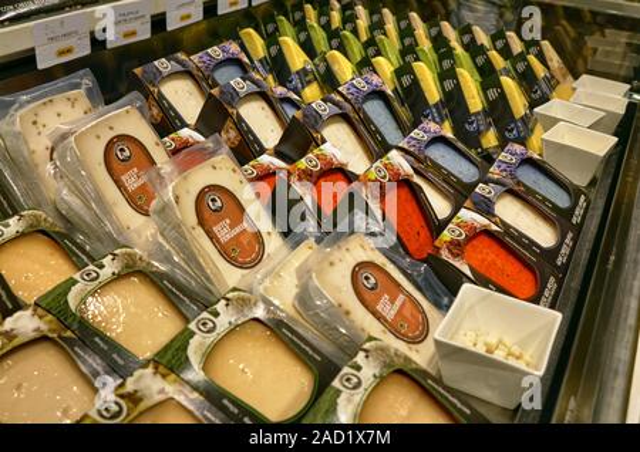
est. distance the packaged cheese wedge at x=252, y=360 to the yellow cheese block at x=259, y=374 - 0.5 inches
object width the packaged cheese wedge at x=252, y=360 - 3.8 inches
